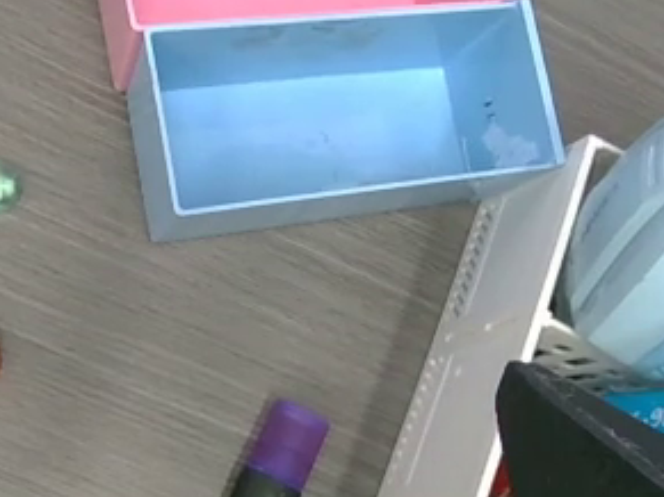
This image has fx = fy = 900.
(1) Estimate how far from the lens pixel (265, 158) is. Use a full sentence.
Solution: The z-distance from the camera to pixel (265, 158) is 42.0 centimeters.
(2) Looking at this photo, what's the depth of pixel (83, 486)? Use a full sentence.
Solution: The estimated depth of pixel (83, 486) from the camera is 36.0 centimeters.
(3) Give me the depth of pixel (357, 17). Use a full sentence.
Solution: The depth of pixel (357, 17) is 37.2 centimeters.
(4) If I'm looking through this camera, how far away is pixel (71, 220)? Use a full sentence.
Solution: The z-distance from the camera to pixel (71, 220) is 38.3 centimeters.
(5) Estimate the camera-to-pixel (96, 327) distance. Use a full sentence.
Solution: From the lens, pixel (96, 327) is about 37.7 centimeters away.
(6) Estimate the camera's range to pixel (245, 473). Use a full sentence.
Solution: In this image, the depth of pixel (245, 473) is roughly 37.3 centimeters.
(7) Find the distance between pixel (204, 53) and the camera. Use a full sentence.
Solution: Pixel (204, 53) is at a depth of 37.3 centimeters.
